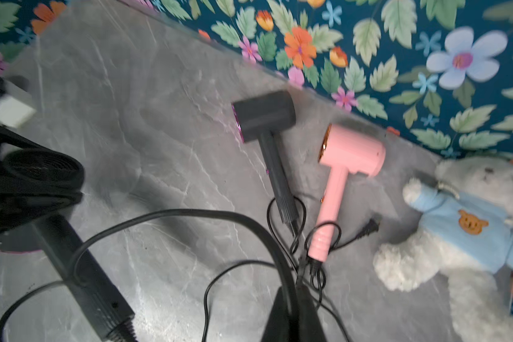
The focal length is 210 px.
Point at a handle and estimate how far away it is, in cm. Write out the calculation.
Position in the image: (284, 199)
Edge pixels: (264, 131), (292, 223)
Size in pixels = sqrt((292 - 264)^2 + (223 - 131)^2) = 96 px
True size ≈ 16.8 cm
Distance = focal length * true size / size in pixels = 210 * 16.8 / 96 = 36.8 cm
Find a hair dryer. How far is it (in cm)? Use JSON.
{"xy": [264, 114], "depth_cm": 38.1}
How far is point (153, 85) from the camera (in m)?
0.465
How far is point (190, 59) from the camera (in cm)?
48.8
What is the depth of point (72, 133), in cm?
42.6
